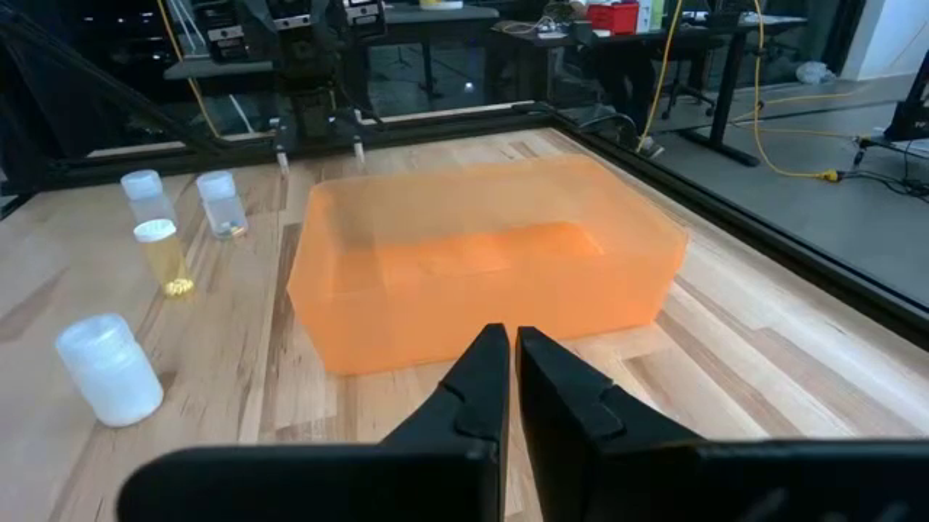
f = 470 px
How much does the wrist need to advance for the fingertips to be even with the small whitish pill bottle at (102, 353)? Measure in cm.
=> 12.3 cm
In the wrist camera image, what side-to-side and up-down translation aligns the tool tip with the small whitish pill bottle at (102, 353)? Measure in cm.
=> left: 21.1 cm, then down: 7.9 cm
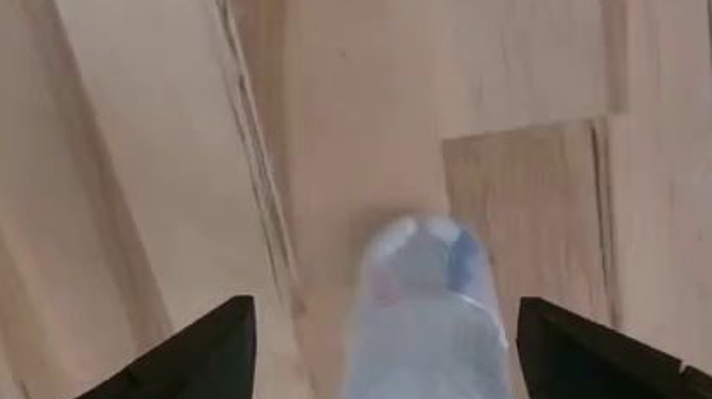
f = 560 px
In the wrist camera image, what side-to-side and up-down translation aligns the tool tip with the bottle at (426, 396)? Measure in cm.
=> right: 0.4 cm, then down: 0.6 cm
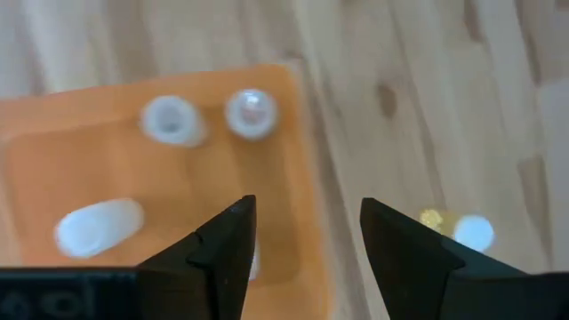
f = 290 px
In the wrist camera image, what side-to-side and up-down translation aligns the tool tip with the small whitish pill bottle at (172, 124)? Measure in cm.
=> left: 8.9 cm, then up: 1.3 cm
